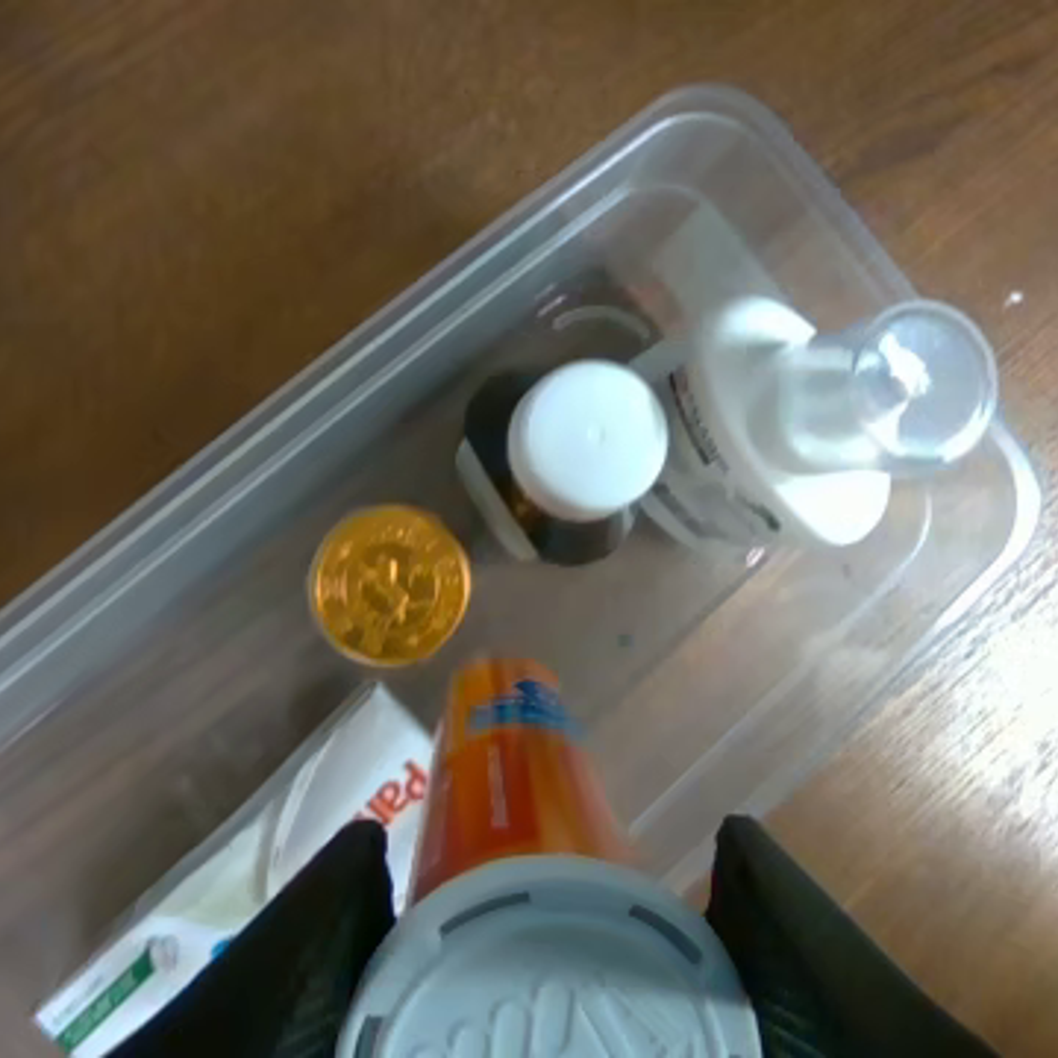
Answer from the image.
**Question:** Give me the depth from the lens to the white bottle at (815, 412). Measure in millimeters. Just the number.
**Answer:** 186

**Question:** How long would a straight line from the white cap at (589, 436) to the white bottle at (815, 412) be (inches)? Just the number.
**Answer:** 1.7

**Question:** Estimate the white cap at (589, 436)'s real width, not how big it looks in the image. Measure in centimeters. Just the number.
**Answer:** 3.0

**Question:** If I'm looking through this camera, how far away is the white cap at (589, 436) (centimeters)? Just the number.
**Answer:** 18.5

